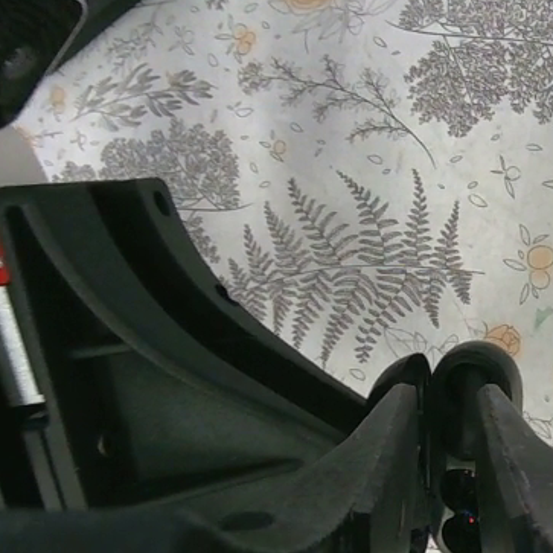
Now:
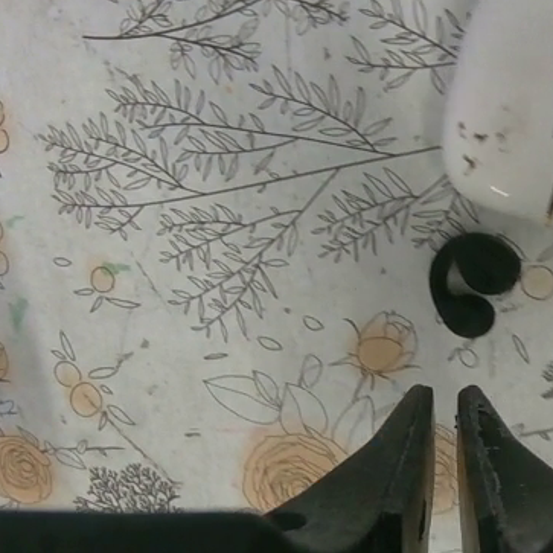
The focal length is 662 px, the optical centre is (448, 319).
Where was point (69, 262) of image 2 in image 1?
out of view
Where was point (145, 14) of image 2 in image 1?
out of view
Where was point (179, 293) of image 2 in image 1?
out of view
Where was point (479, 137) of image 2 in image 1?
out of view
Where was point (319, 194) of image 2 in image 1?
out of view
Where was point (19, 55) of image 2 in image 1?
out of view
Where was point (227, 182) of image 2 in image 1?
out of view
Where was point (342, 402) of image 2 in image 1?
out of view
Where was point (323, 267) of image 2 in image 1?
out of view
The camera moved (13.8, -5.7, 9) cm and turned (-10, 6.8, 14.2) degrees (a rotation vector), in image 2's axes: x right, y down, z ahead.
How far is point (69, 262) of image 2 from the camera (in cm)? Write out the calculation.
In image 1: out of view, so can't triangulate
Depth ≈ 20.2 cm
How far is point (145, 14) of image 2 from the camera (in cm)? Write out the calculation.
In image 1: out of view, so can't triangulate
Depth ≈ 17.7 cm
